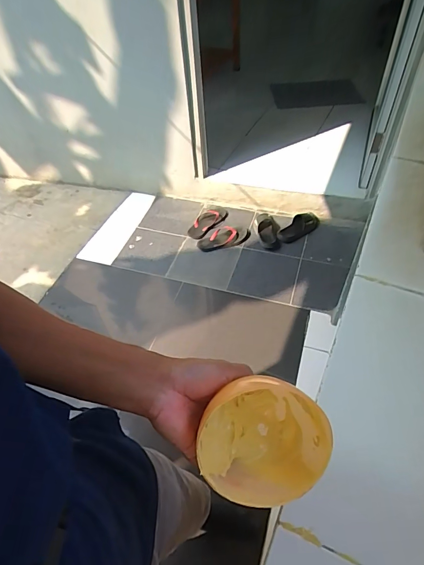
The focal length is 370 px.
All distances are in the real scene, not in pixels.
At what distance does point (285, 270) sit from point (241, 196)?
1.744 ft

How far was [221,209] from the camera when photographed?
2069mm

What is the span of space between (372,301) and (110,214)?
173.5 centimetres

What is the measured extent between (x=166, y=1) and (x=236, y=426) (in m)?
1.76

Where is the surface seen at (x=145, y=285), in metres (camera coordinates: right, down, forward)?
(-0.336, 0.014, 1.890)

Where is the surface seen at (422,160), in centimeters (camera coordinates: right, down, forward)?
(48.3, -28.0, 85.3)

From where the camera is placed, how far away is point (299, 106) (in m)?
2.39

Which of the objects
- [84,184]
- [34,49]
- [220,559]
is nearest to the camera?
[220,559]

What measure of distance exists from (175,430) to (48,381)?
0.12m

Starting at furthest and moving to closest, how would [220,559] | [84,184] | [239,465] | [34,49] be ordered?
[84,184], [34,49], [220,559], [239,465]

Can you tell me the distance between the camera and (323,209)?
1.94 m

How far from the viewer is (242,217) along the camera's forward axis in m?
2.01

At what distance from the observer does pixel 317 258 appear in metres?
1.80

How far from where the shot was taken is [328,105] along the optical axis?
7.805 ft

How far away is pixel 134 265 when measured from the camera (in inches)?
73.64

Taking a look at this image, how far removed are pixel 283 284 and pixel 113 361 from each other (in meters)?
1.44

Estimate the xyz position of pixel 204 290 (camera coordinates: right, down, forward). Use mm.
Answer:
(-36, 38, 1749)

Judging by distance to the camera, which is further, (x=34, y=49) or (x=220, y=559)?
(x=34, y=49)

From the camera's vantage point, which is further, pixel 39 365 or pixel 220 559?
pixel 220 559

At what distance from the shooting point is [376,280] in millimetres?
628

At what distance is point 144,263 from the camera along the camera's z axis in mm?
1860

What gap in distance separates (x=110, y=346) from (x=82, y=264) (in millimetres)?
1692
